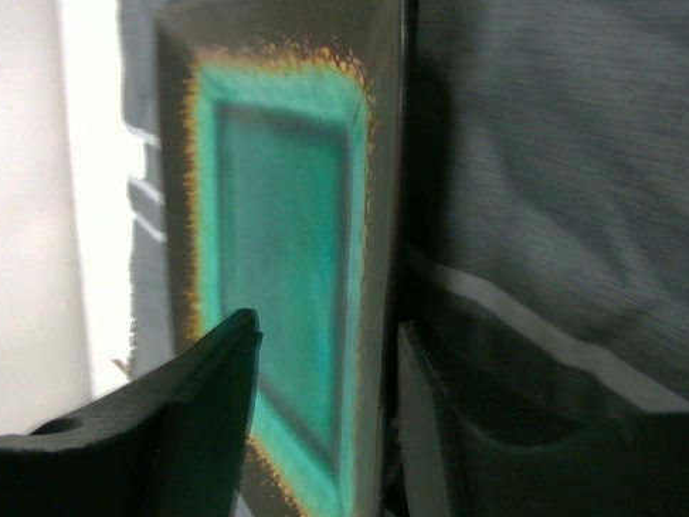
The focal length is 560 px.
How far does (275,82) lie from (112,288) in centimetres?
45.8

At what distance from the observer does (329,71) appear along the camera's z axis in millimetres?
151

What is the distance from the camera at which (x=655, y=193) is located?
92mm

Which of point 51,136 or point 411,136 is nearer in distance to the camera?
point 411,136

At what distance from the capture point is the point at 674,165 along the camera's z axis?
3.49 inches

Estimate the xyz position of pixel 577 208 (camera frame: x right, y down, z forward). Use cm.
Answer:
(4.4, -0.9, 10.5)

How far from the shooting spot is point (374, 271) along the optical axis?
14.5cm

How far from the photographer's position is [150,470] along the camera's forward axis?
0.204 ft

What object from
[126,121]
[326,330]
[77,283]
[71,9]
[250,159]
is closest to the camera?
[326,330]

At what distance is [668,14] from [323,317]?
123mm

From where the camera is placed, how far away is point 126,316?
533 mm

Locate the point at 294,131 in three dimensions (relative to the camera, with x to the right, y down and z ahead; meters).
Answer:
(-0.016, -0.040, 0.176)

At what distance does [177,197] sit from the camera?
0.28m

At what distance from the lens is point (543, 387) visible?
11.9 cm

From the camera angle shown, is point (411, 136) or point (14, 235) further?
point (14, 235)

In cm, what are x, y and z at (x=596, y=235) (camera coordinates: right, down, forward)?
(4.6, -0.4, 10.3)

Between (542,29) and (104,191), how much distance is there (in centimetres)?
51.0

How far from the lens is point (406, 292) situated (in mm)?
148

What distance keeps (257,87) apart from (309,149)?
37mm

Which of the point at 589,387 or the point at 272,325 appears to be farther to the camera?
the point at 272,325

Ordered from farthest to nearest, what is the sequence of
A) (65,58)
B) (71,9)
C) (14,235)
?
(14,235) > (65,58) > (71,9)

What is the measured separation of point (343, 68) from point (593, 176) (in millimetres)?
72

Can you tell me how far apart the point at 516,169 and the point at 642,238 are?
0.099ft
